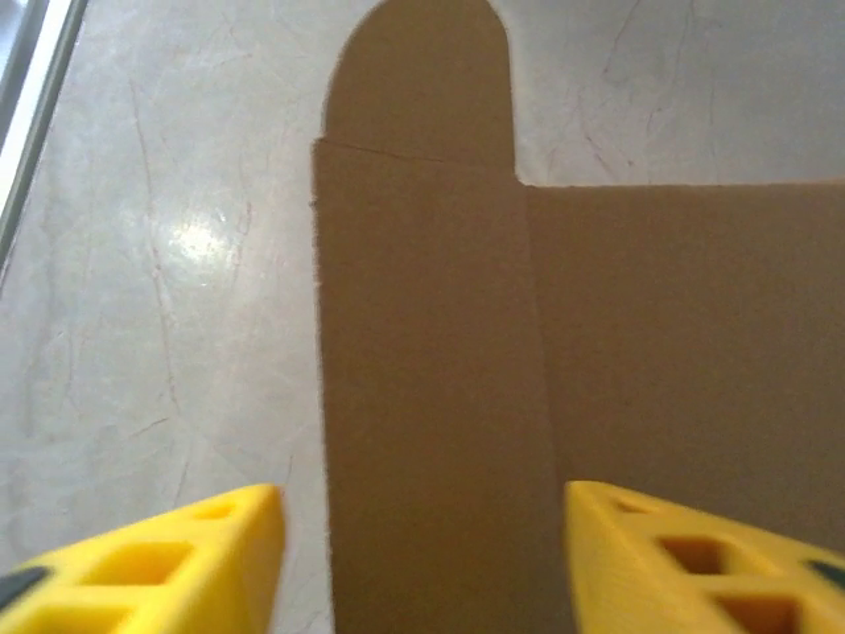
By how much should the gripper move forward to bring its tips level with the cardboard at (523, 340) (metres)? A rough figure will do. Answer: 0.04 metres
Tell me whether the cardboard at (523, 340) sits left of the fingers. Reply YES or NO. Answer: NO
